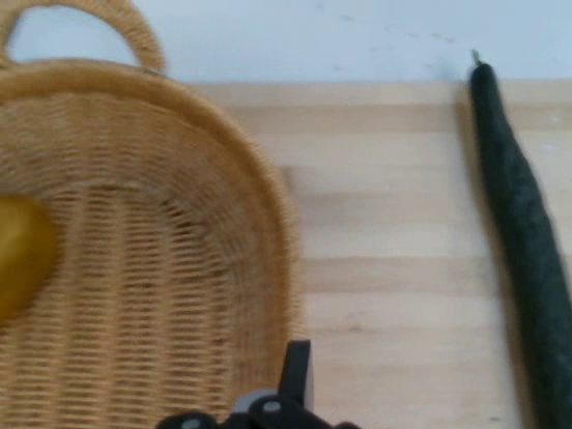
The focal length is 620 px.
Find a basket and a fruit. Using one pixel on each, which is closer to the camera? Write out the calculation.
Basket: pixel (156, 310), depth ≈ 39.1 cm
Fruit: pixel (21, 259), depth ≈ 35.4 cm
Depths: 35.4 < 39.1
Closer to the camera: fruit
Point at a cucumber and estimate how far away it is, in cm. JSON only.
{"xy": [530, 268], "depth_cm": 39.5}
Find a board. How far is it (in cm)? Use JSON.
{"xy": [394, 259], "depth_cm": 42.5}
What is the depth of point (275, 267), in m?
0.36
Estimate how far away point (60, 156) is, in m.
0.41
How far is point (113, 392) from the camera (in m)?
0.37
